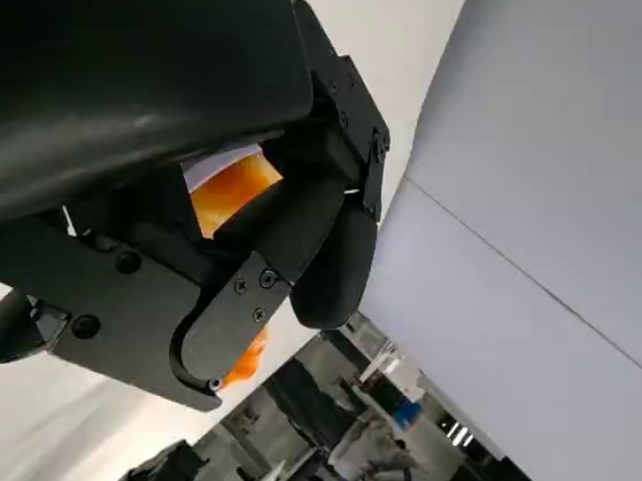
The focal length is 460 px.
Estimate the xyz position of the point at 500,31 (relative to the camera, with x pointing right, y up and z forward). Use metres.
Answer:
(0.174, 0.204, 0.435)

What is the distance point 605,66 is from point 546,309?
0.296 m

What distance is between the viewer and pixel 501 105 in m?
0.472

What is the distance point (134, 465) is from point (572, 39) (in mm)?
676

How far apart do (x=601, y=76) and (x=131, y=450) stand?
0.621m

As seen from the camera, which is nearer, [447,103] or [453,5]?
[453,5]

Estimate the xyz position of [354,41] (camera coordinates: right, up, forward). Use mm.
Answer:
(25, 149, 334)

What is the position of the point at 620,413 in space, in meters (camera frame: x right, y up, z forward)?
(0.369, -0.215, 0.558)

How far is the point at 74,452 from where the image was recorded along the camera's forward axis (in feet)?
1.358

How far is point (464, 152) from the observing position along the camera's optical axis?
533 mm

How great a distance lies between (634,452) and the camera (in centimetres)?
57.4

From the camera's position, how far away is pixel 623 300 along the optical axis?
479mm

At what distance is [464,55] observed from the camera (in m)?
0.473

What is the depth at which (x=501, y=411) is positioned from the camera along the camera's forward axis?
72.8 cm

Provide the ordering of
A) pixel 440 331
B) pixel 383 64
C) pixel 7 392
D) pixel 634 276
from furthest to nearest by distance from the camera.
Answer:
pixel 440 331 → pixel 634 276 → pixel 383 64 → pixel 7 392

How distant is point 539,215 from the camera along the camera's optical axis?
1.651ft

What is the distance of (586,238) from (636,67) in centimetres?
17.8

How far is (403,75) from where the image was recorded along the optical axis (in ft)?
1.435

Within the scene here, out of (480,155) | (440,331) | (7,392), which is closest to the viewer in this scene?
(7,392)

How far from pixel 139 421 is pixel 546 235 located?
0.494 meters

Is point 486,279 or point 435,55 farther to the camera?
point 486,279

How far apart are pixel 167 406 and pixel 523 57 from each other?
53.2 centimetres
